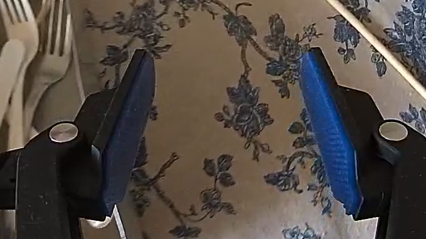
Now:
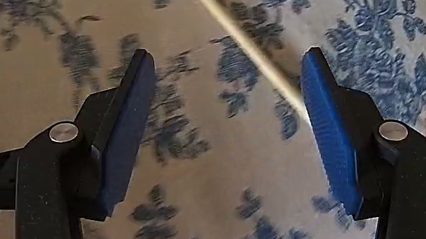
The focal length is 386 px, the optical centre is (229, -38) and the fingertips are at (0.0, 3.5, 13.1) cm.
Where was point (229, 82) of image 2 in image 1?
[342, 42]
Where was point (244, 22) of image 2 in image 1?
[347, 6]
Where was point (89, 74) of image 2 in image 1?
[251, 40]
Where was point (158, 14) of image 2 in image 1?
[291, 1]
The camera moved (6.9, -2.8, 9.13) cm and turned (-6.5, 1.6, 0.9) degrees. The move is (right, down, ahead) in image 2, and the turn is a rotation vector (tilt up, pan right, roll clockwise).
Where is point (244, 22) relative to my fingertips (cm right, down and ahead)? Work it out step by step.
Match in image 1: (347, 6)
Lens distortion: small
Without the rotation = (347, 6) rotated by (6.5, -1.6, -0.9) degrees = (335, -40)
Parallax in x = 335 - 244 = 91 px
Pixels from centre = 335 - 229 = 106 px
Depth = (focal length × move right - pixels from centre × move ahead) / parallax = (386 × 6.9 - 106 × 9.13) / 91 = (2663.4 - 967.78) / 91 = 1695.62 / 91 = 18.6 cm
Right of the camera = (x - centre x) × depth / focal length = (244 - 229) × 18.6 / 386 = 0.7 cm
Down from the camera = (y - centre y) × depth / focal length = (22 - (-38)) × 18.6 / 386 = 2.9 cm
From the fingertips = (right, down, depth) - fingertips = (0.7, 2.9, 18.6) - (0.0, 3.5, 13.1) = (0.7, -0.6, 5.5) cm
If I closed now, would that point be between the fingertips? no
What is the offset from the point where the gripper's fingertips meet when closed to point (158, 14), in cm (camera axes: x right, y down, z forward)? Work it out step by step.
Match in image 1: (291, 1)
Lens distortion: small
Without the rotation = (291, 1) rotated by (6.5, -1.6, -0.9) degrees = (280, -44)
Parallax in x = 280 - 158 = 122 px
Pixels from centre = 280 - 229 = 51 px
Depth = (focal length × move right - pixels from centre × move ahead) / parallax = (386 × 6.9 - 51 × 9.13) / 122 = (2663.4 - 465.63) / 122 = 2197.77 / 122 = 18.0 cm
Right of the camera = (x - centre x) × depth / focal length = (158 - 229) × 18.0 / 386 = -3.3 cm
Down from the camera = (y - centre y) × depth / focal length = (14 - (-38)) × 18.0 / 386 = 2.4 cm
From the fingertips = (right, down, depth) - fingertips = (-3.3, 2.4, 18.0) - (0.0, 3.5, 13.1) = (-3.3, -1.1, 4.9) cm
If I closed now, would that point be between the fingertips? no
